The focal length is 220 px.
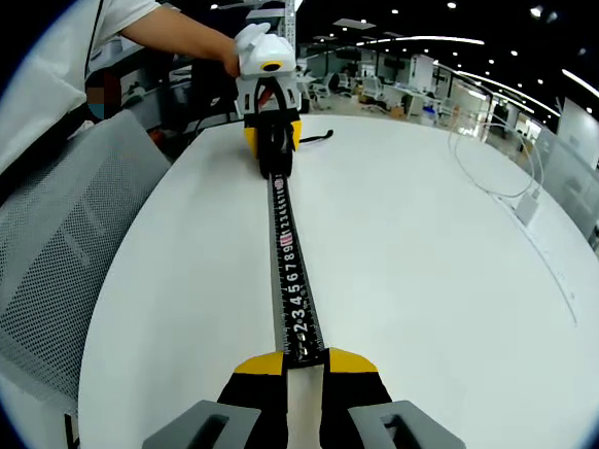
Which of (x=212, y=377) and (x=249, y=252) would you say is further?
(x=249, y=252)

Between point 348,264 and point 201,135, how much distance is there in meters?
0.496

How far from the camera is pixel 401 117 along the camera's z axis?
3.637 m

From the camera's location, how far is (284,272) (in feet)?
0.525

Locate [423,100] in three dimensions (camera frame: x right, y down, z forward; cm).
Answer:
(254.0, -267.2, 349.4)

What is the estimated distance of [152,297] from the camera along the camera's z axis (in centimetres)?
14.9

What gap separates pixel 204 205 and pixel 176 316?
0.142 meters

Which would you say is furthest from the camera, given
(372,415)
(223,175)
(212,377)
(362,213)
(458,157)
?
(458,157)

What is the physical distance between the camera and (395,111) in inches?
145.46

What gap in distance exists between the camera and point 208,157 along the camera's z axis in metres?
0.361

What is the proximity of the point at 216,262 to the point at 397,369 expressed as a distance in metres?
0.166

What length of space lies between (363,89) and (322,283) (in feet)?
16.484

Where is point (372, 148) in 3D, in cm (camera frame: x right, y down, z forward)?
(13.3, -14.3, 37.5)

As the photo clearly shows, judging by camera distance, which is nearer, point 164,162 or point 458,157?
point 164,162

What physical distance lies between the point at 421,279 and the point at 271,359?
142mm

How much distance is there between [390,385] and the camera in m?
0.101

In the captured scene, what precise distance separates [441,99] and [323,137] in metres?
5.335

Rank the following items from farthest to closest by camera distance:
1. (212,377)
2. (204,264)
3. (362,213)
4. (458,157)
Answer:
(458,157)
(362,213)
(204,264)
(212,377)

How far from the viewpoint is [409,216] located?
0.227 metres

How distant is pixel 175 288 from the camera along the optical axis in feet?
0.517

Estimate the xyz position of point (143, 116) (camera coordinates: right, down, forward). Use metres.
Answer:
(-0.963, -0.690, 0.976)

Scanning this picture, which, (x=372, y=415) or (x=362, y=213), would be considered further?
(x=362, y=213)

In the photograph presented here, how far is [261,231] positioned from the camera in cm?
20.9
